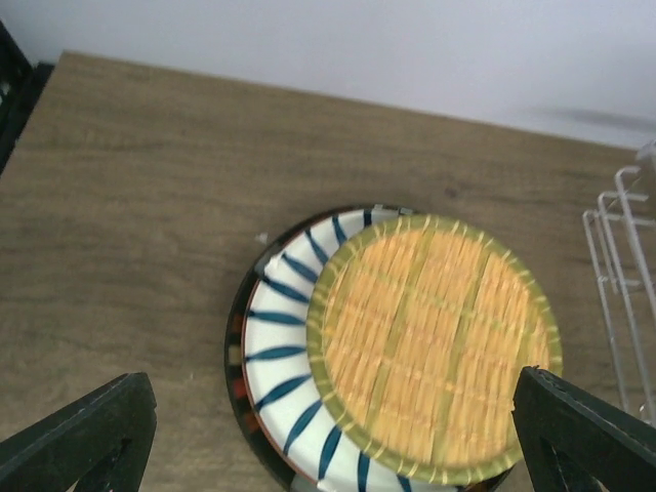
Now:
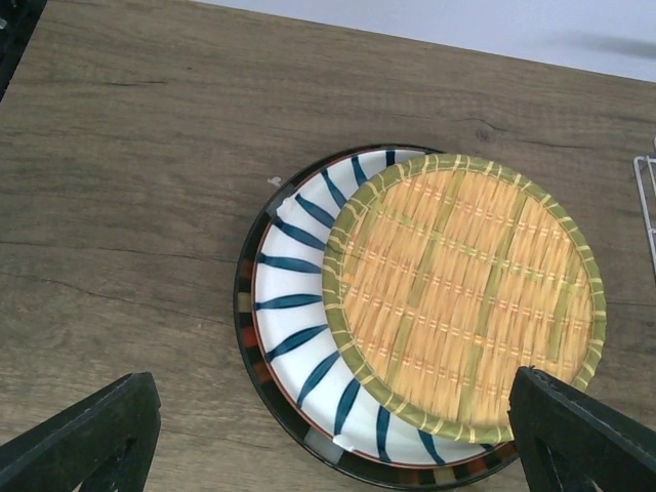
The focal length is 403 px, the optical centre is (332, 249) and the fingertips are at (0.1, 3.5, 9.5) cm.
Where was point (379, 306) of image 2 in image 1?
[358, 357]
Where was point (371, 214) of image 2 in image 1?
[350, 271]
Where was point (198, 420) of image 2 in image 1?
[189, 469]
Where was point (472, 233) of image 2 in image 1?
[441, 287]
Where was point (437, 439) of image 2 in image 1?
[413, 481]
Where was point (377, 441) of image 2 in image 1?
[358, 485]
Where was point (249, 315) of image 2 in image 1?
[239, 367]
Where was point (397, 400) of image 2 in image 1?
[375, 445]
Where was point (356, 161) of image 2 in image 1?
[336, 221]
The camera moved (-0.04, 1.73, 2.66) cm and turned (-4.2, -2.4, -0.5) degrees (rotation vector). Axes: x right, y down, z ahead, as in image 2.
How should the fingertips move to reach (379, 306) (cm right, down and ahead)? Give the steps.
Same point in image 1: (358, 357)
Lens distortion: small
Without the rotation = (358, 357) rotated by (4.2, 2.4, 0.5) degrees = (374, 326)
Parallax in y = 326 − 306 = 20 px
Pixels from centre = 326 − 249 = 77 px
Depth = (focal length × move down − pixels from centre × move ahead) ÷ parallax = (403 × 1.73 − 77 × 2.66) ÷ 20 = (697.19 − 204.82) ÷ 20 = 492.37 ÷ 20 = 24.6 cm
Right of the camera = (x − centre x) × depth ÷ focal length = (379 − 332) × 24.6 ÷ 403 = 2.9 cm
Down from the camera = (y − centre y) × depth ÷ focal length = (306 − 249) × 24.6 ÷ 403 = 3.5 cm
Offset = (right, down, depth) − fingertips = (2.9, 3.5, 24.6) − (0.1, 3.5, 9.5) = (2.8, 0.0, 15.1) cm
Would closing now pinch that exact spot? no
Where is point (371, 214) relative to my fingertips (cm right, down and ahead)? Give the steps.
Same point in image 1: (350, 271)
Lens distortion: small
Without the rotation = (350, 271) rotated by (4.2, 2.4, 0.5) degrees = (367, 242)
Parallax in y = 242 − 214 = 28 px
Pixels from centre = 242 − 249 = -7 px
Depth = (focal length × move down − pixels from centre × move ahead) ÷ parallax = (403 × 1.73 − (-7) × 2.66) ÷ 28 = (697.19 − (-18.62)) ÷ 28 = 715.81 ÷ 28 = 25.6 cm
Right of the camera = (x − centre x) × depth ÷ focal length = (371 − 332) × 25.6 ÷ 403 = 2.5 cm
Down from the camera = (y − centre y) × depth ÷ focal length = (214 − 249) × 25.6 ÷ 403 = -2.2 cm
Offset = (right, down, depth) − fingertips = (2.5, -2.2, 25.6) − (0.1, 3.5, 9.5) = (2.4, -5.7, 16.1) cm
Would closing now pinch that exact spot? no
